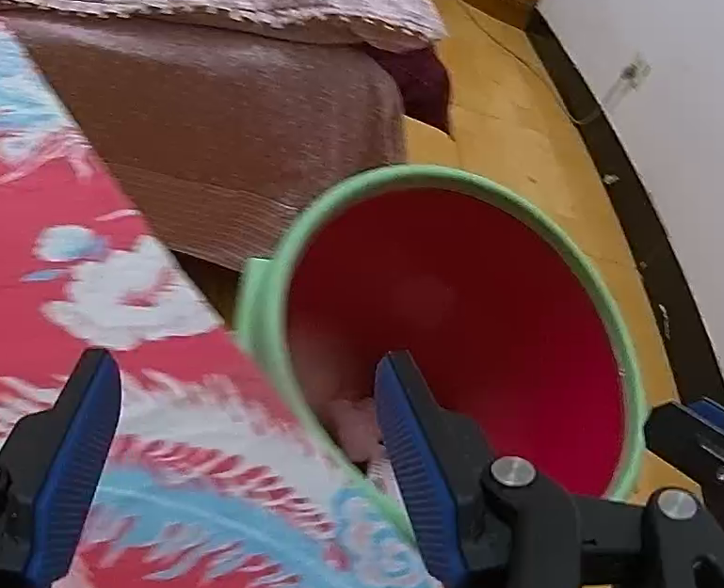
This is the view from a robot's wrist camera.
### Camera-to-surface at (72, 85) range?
The camera sees the surface at (72, 85) at a depth of 57.0 centimetres.

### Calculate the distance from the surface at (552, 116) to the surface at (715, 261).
Measured in 3D, the distance from the surface at (552, 116) to the surface at (715, 261) is 82.8 centimetres.

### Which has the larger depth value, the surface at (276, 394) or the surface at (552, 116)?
Out of the surface at (276, 394) and the surface at (552, 116), the one further from the camera is the surface at (552, 116).

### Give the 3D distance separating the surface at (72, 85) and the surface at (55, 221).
The Euclidean distance from the surface at (72, 85) to the surface at (55, 221) measures 42.7 centimetres.

